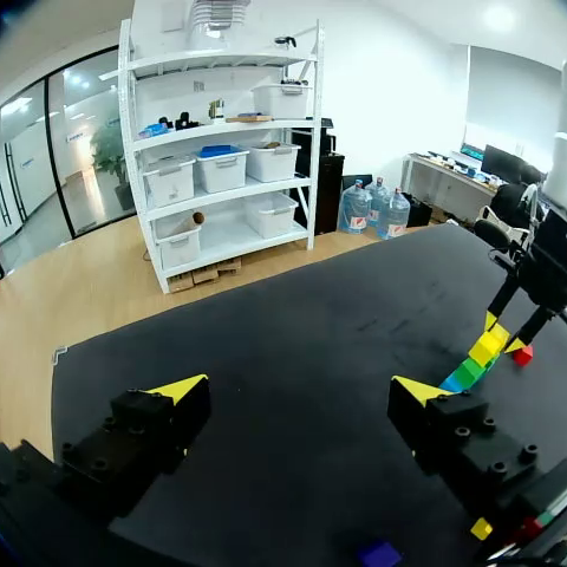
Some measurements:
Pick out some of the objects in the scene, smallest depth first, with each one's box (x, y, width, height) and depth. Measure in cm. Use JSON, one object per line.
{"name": "white plastic bin", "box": [143, 156, 53, 51], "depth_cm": 110.5}
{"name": "white plastic bin", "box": [253, 84, 60, 35], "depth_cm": 111.5}
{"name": "white storage shelf", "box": [145, 177, 167, 44], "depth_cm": 123.9}
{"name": "white plastic bin", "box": [196, 150, 53, 43], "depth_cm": 124.1}
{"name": "white plastic bin", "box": [154, 214, 47, 55], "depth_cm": 135.8}
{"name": "white plastic bin", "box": [246, 144, 54, 38], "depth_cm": 139.2}
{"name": "white plastic bin", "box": [245, 193, 53, 46], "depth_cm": 160.2}
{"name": "large water bottle", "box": [377, 188, 33, 52], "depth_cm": 192.8}
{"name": "large water bottle", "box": [369, 177, 23, 50], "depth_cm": 196.2}
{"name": "large water bottle", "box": [339, 180, 32, 54], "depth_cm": 196.5}
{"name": "white desk", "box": [403, 155, 93, 67], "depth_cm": 246.5}

